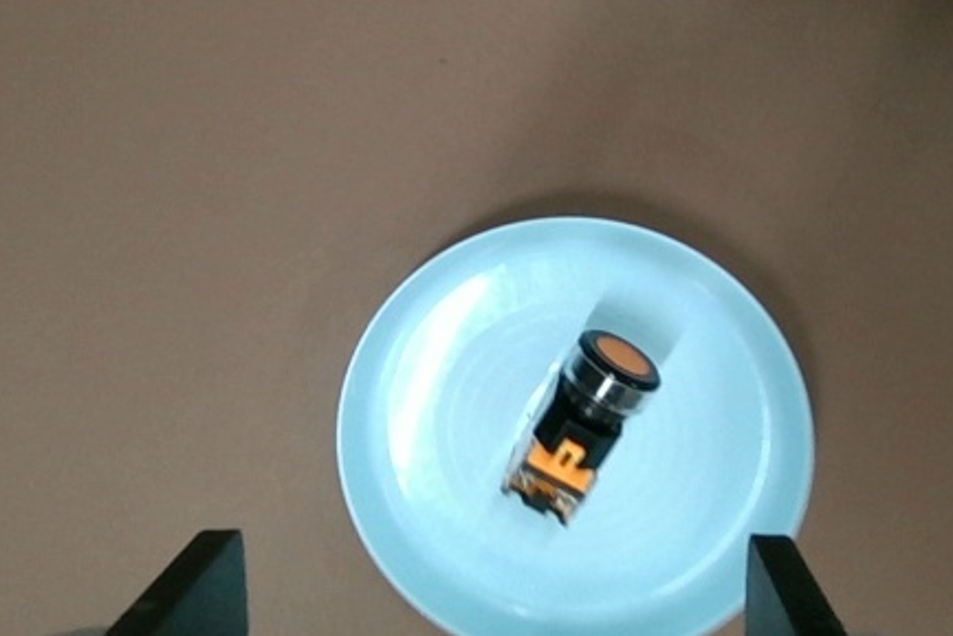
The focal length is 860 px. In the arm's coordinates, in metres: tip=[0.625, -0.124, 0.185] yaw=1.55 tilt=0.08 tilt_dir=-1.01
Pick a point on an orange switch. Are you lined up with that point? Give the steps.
Orange switch: at (588, 421)
Going straight down, the gripper lands at: (554, 359)
Offset right in the picture: about 0.014 m
Offset up in the picture: about -0.016 m
Picture right, in the arm's axes = (cos(yaw), sin(yaw)) = (cos(1.55), sin(1.55)) = (0.021, 1.000)
Picture up, in the arm's axes = (-sin(yaw), cos(yaw)) = (-1.000, 0.021)
Move = offset right * picture right + offset up * picture up = 0.014 * (0.021, 1.000) + (-0.016) * (-1.000, 0.021) = (0.016, 0.014) m
Goal = tip + move = (0.625, -0.124) + (0.016, 0.014) = (0.641, -0.110) m
Distance to move = sqrt(0.016^2 + 0.014^2) = 0.021 m
Lined up (within 0.02 m)? 0.021 >= 0.02, so no
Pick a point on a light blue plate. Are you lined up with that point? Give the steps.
Light blue plate: at (703, 586)
Going straight down, the gripper lands at: (554, 359)
Offset right in the picture: about 0.059 m
Offset up in the picture: about -0.097 m
Picture right, in the arm's axes = (cos(yaw), sin(yaw)) = (cos(1.55), sin(1.55)) = (0.021, 1.000)
Picture up, in the arm's axes = (-sin(yaw), cos(yaw)) = (-1.000, 0.021)
Move = offset right * picture right + offset up * picture up = 0.059 * (0.021, 1.000) + (-0.097) * (-1.000, 0.021) = (0.098, 0.057) m
Goal = tip + move = (0.625, -0.124) + (0.098, 0.057) = (0.723, -0.067) m
Distance to move = sqrt(0.098^2 + 0.057^2) = 0.113 m
Lined up (within 0.02 m)? 0.113 >= 0.02, so no
